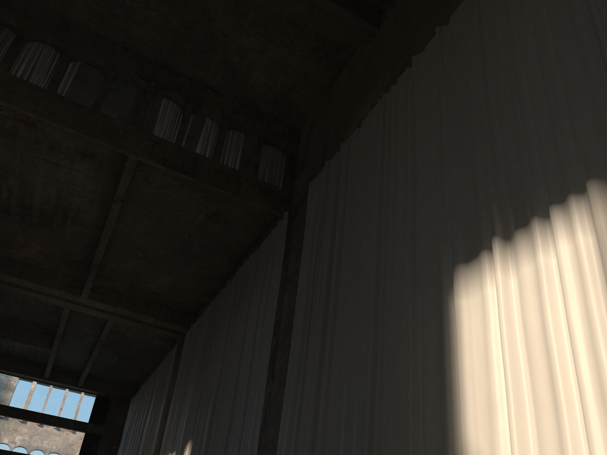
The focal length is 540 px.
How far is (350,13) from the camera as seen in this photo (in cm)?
1110

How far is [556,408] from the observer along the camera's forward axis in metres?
3.94

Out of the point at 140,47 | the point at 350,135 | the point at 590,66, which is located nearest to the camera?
the point at 590,66

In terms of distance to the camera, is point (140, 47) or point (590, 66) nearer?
point (590, 66)

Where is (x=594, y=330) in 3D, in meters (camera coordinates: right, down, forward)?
(2.15, 0.76, 3.92)

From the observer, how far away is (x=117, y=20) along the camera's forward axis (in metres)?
12.2

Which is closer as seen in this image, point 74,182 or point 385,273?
point 385,273

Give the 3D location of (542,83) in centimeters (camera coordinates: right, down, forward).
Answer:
(240, -143, 568)

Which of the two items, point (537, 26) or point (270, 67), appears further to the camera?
point (270, 67)

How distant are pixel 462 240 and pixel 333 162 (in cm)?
499

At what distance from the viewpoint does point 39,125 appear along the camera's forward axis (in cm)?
1169

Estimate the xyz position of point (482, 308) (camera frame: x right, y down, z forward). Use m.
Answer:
(1.73, 0.78, 5.15)

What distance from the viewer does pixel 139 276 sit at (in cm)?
1632

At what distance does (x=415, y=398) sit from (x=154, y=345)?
16.7 metres

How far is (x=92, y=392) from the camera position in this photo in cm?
2401

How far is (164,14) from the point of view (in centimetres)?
1195

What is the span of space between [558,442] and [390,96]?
6.45m

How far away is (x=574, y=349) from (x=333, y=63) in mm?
9691

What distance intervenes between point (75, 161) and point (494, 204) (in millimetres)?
9982

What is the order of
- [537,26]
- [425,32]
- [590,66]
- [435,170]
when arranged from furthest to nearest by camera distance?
[425,32] → [435,170] → [537,26] → [590,66]

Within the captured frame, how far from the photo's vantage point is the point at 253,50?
12.4 m

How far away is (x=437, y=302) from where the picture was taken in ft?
19.2

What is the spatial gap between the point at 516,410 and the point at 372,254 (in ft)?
11.6
